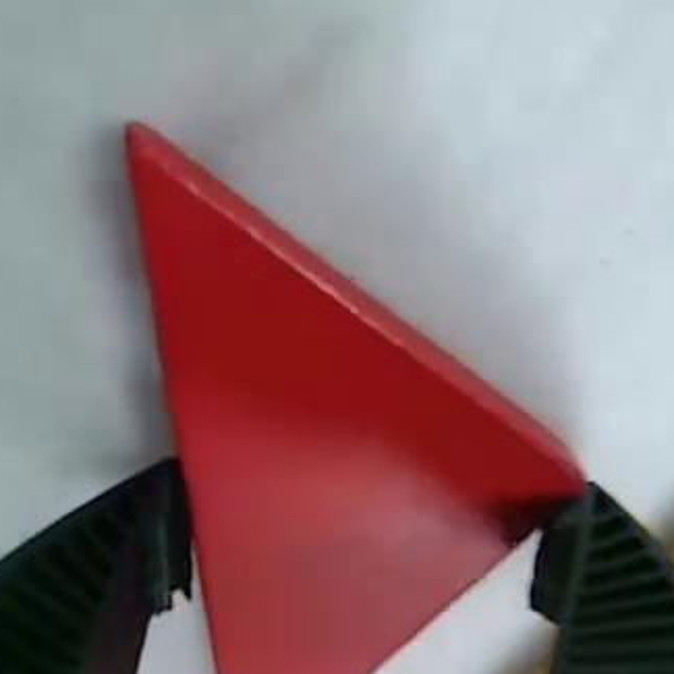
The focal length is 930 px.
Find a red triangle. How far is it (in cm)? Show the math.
Location: (363, 475)
Opposite edges: (181, 454), (499, 396)
Apparent span = sqrt((499 - 181)^2 + (454 - 396)^2) = 323 px
Physical span: about 3.8 cm
Depth = focal length * physical span / apparent span = 930 * 3.8 / 323 = 10.9 cm
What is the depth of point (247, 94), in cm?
9.6
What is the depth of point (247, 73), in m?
0.095
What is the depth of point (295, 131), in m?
0.098
